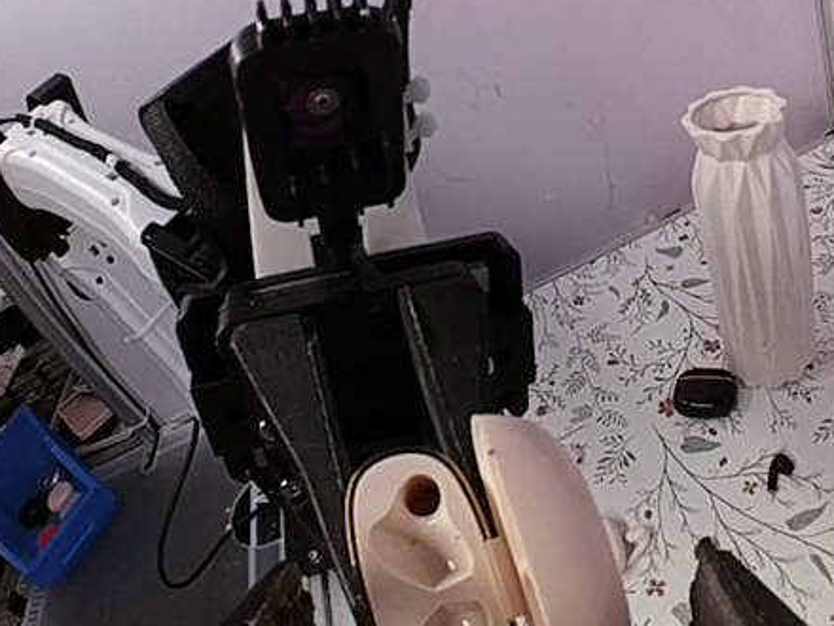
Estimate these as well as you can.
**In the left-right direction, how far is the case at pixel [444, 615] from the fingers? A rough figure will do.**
Roughly 0.01m left for the case.

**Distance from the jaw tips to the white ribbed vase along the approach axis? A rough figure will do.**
Estimated 0.31m.

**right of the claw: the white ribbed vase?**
Yes

